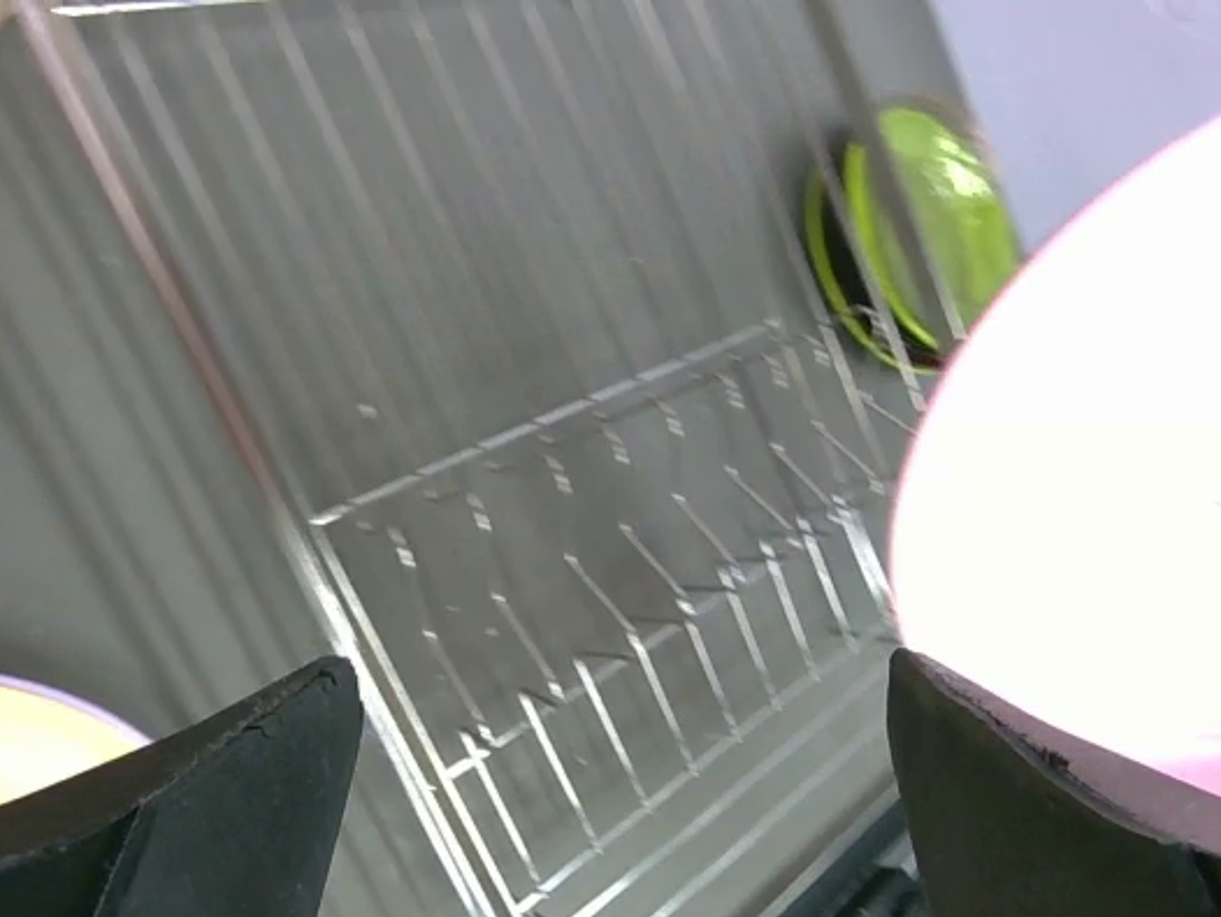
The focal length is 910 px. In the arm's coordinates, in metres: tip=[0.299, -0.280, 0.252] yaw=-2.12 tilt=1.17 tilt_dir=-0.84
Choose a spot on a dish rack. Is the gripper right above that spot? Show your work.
Dish rack: at (562, 435)
Going straight down, the gripper lands at: (283, 717)
Gap right in the image ~ 0.116 m
Gap up in the image ~ 0.133 m
Image right, in the arm's axes = (cos(yaw), sin(yaw)) = (cos(-2.12), sin(-2.12)) = (-0.522, -0.853)
Image up, in the arm's axes = (-sin(yaw), cos(yaw)) = (0.853, -0.522)
Move = gap right * image right + gap up * image up = 0.116 * (-0.522, -0.853) + 0.133 * (0.853, -0.522) = (0.053, -0.168) m
New position = tip + move = (0.299, -0.280) + (0.053, -0.168) = (0.352, -0.448) m
Length of the move = sqrt(0.053**2 + (-0.168)**2) = 0.176 m
Lined up (within 0.02 m)? 0.176 >= 0.02, so no
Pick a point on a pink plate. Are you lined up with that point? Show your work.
Pink plate: at (1120, 511)
Going straight down, the gripper lands at: (283, 717)
Gap right in the image ~ 0.144 m
Gap up in the image ~ 0.046 m
Image right, in the arm's axes = (cos(yaw), sin(yaw)) = (cos(-2.12), sin(-2.12)) = (-0.522, -0.853)
Image up, in the arm's axes = (-sin(yaw), cos(yaw)) = (0.853, -0.522)
Move = gap right * image right + gap up * image up = 0.144 * (-0.522, -0.853) + 0.046 * (0.853, -0.522) = (-0.036, -0.147) m
New position = tip + move = (0.299, -0.280) + (-0.036, -0.147) = (0.263, -0.427) m
Length of the move = sqrt((-0.036)**2 + (-0.147)**2) = 0.151 m
Lined up (within 0.02 m)? 0.151 >= 0.02, so no
